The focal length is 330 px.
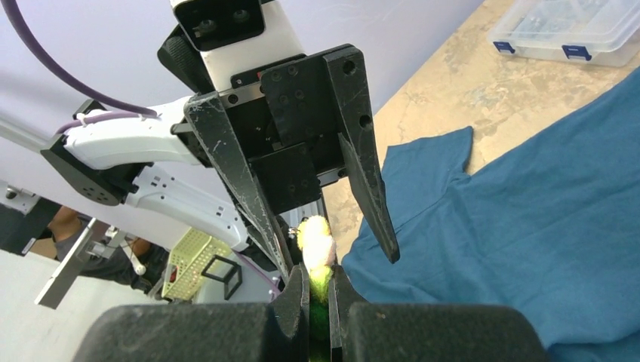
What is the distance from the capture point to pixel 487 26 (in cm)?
59.8

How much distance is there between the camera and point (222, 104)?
174mm

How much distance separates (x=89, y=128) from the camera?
1.283 feet

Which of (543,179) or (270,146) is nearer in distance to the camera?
(270,146)

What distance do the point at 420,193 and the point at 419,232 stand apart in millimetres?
69

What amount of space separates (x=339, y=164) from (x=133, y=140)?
26.3cm

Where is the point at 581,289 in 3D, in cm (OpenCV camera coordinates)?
(22.7, 9.3, 28.7)

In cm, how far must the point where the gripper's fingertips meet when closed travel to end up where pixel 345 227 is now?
48.3

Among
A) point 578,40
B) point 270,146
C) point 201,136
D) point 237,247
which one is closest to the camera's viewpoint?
point 201,136

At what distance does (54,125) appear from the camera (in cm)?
73.6

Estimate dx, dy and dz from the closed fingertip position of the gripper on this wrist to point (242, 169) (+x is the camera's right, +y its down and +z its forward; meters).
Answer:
(-0.044, -0.045, 0.034)

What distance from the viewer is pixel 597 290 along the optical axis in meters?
0.280

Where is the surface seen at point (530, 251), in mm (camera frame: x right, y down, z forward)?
(215, 70, 340)

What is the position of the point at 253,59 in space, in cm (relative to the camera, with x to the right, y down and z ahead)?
(-4.1, -7.1, 18.5)

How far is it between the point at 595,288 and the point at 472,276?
10.8cm

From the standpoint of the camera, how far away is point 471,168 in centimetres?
46.0

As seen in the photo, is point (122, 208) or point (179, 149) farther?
point (122, 208)

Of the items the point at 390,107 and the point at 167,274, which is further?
the point at 167,274

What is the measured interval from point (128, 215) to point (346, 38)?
893 millimetres

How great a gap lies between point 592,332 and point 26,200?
1.439 m

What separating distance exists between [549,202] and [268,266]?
43.4 cm

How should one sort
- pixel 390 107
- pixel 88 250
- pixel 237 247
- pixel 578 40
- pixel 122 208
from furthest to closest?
pixel 88 250 > pixel 122 208 > pixel 390 107 > pixel 237 247 > pixel 578 40

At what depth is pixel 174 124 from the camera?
1.126 feet

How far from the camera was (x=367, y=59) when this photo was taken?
711 millimetres

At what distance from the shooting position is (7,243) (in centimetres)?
102.4

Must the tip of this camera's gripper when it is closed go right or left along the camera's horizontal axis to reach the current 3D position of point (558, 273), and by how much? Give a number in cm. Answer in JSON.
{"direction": "right", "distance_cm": 22.5}

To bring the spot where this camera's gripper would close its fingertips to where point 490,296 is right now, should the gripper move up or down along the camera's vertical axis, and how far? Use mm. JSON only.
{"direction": "down", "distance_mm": 78}
